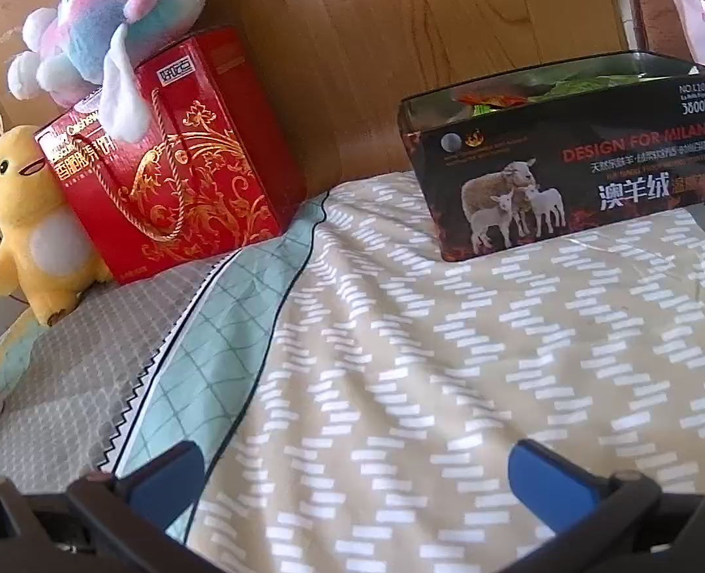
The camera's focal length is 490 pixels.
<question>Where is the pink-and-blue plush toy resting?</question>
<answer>It is on top of the red gift box.</answer>
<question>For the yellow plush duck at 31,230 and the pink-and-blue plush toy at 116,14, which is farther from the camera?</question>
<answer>The yellow plush duck.</answer>
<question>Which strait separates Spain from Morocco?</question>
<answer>The Strait of Gibraltar separates Spain from Morocco.</answer>
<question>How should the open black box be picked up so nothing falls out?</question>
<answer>Keep it level and support the bottom.</answer>
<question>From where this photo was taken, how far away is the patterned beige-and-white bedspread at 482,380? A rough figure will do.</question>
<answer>Depth: 21 cm.</answer>
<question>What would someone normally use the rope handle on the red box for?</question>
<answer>It is normally used for carrying the box by hand.</answer>
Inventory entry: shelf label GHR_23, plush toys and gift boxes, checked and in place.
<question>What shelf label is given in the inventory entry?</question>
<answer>The shelf label is GHR_23.</answer>
